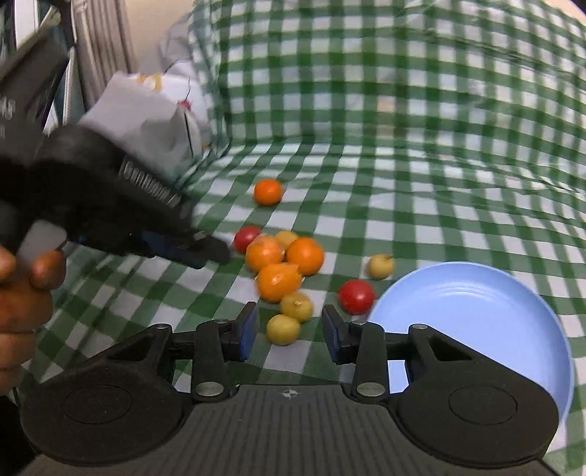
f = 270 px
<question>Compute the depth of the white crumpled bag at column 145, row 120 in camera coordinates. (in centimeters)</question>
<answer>37 cm</answer>
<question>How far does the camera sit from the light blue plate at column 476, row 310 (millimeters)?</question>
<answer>211 mm</answer>
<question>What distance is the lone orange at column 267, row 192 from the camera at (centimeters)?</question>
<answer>37 cm</answer>
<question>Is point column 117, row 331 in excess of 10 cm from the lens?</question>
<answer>yes</answer>
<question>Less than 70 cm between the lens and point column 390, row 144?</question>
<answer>yes</answer>
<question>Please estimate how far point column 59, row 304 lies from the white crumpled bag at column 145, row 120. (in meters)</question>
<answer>0.31 m</answer>
